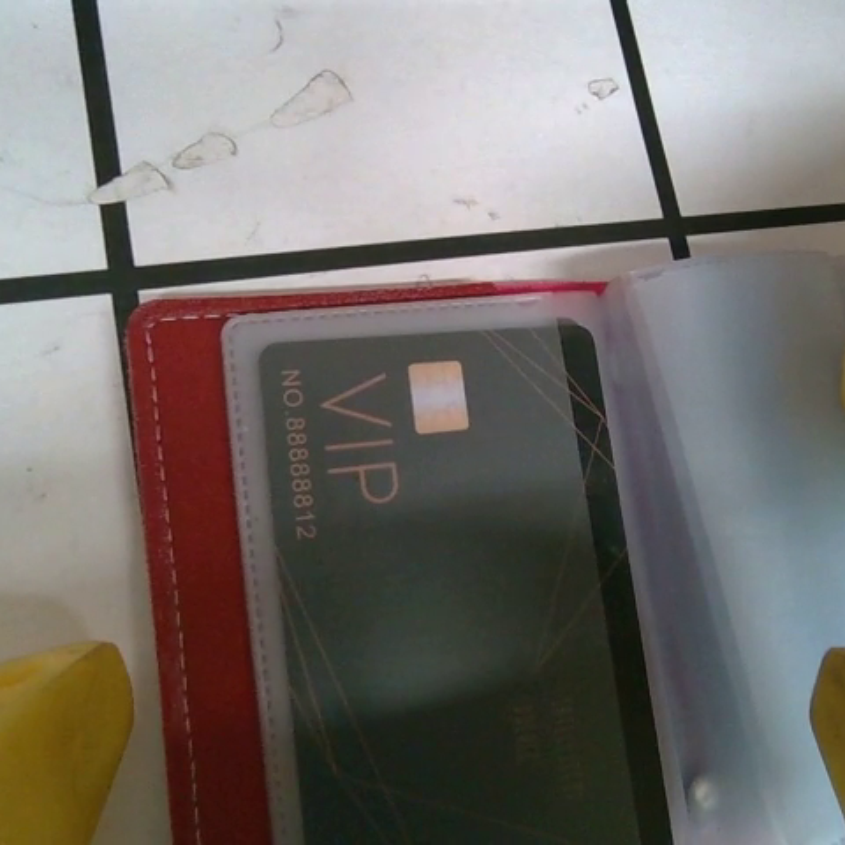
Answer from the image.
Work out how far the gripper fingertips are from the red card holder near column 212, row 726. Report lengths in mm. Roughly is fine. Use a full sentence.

The red card holder near column 212, row 726 lies roughly 36 mm from the fingertips.

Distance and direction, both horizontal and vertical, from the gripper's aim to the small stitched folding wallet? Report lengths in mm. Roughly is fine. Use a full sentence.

To point right at the small stitched folding wallet, I need to shift 6 mm right and 7 mm up.

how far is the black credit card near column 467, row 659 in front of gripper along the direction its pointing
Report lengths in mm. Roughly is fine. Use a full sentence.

The approach-axis offset between the TCP and the black credit card is 8 mm.

